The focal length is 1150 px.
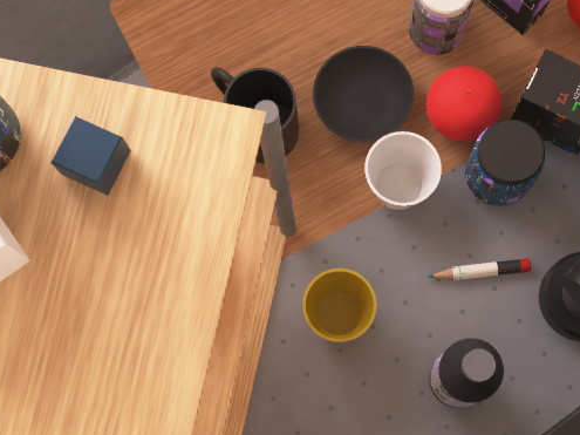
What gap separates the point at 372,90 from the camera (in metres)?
1.30

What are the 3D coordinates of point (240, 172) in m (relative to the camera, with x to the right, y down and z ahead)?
(-0.036, -0.032, 0.837)

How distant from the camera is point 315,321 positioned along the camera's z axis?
1.22m

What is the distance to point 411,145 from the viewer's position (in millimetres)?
1235

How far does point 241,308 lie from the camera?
1.03 metres

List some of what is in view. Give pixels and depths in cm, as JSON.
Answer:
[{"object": "jar", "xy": [505, 162], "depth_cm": 117.6}, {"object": "bowl", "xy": [363, 94], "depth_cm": 129.9}]

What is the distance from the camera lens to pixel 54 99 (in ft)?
2.80

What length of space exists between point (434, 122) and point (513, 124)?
0.10 meters

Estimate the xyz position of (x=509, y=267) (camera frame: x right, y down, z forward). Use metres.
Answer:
(0.238, 0.055, 1.241)

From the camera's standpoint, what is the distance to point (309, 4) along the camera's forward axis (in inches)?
52.28

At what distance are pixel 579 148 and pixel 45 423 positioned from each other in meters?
0.70

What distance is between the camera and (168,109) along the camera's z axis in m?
0.85

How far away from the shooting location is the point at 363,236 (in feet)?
4.16

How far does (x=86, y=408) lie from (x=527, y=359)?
0.59 metres
